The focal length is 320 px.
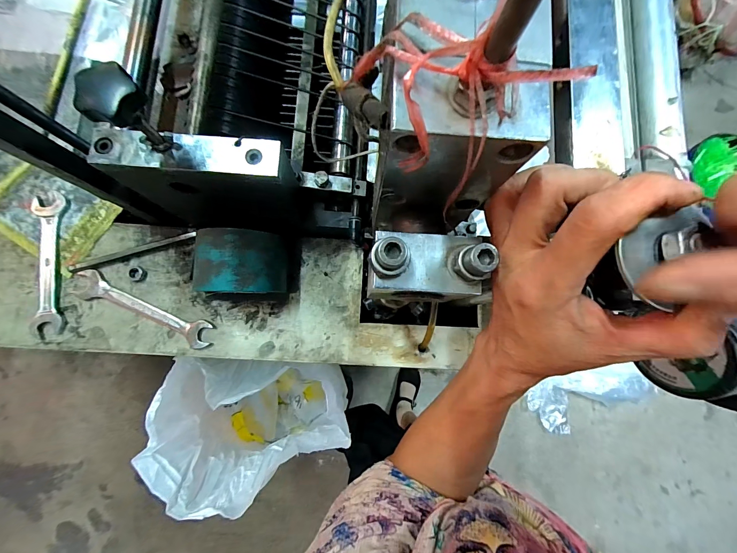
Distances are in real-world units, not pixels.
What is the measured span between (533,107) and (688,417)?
1945mm

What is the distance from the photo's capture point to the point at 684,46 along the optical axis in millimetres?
1441

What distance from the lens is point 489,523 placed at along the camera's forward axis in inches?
9.48

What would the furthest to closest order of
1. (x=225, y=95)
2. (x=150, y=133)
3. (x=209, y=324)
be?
(x=209, y=324)
(x=225, y=95)
(x=150, y=133)

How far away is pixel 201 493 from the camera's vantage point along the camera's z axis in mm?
552

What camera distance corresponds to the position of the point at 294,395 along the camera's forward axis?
967mm

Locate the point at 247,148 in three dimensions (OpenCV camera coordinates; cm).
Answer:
(-9.6, -10.2, 25.1)

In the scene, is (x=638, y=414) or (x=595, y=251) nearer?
(x=595, y=251)

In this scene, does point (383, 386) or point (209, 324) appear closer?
point (209, 324)

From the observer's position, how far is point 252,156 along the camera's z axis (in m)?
0.251

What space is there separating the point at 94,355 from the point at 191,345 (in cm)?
109.5

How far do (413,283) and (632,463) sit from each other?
1.776m

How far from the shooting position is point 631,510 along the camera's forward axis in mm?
1312

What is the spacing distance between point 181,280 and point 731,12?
2.311 meters

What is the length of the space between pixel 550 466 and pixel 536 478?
78mm

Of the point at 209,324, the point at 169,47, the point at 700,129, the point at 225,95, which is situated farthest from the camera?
the point at 700,129

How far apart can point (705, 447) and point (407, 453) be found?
6.118 ft

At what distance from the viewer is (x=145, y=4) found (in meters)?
0.357

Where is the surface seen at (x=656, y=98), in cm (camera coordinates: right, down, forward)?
(30.5, -18.9, 33.5)

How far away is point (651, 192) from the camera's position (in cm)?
12.5

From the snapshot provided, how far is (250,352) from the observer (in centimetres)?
39.1

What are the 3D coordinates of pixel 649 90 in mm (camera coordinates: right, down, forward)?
(300, -199, 338)
